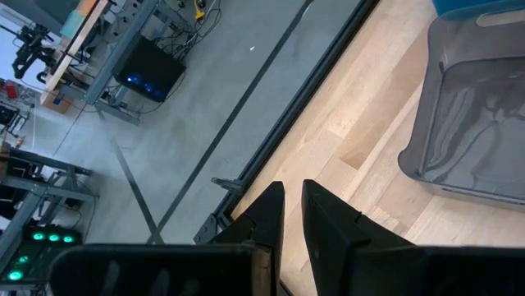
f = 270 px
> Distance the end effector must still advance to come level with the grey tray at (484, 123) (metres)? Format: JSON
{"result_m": 0.199}
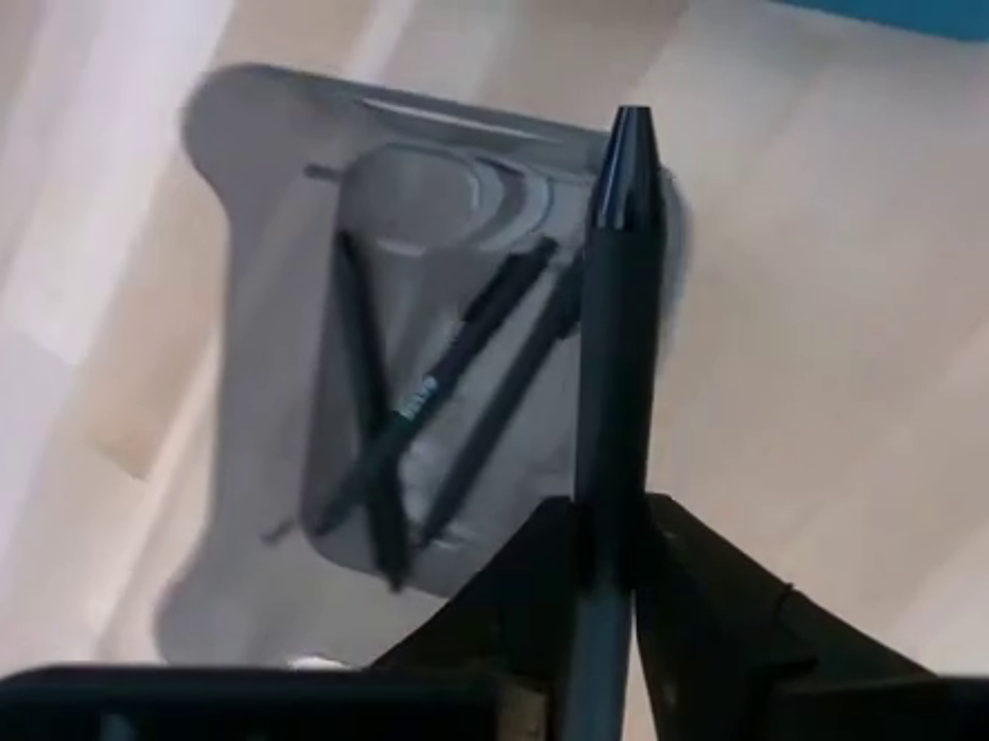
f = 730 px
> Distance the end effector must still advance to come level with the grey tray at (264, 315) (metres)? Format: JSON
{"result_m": 0.152}
